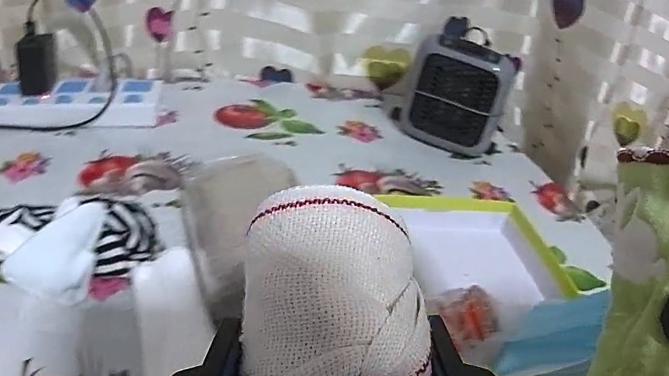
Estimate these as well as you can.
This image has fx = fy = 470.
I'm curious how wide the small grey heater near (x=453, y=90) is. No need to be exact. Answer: Around 5 inches.
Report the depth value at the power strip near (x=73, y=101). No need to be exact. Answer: Around 18 inches.
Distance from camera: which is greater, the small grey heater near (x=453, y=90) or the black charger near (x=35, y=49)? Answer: The small grey heater.
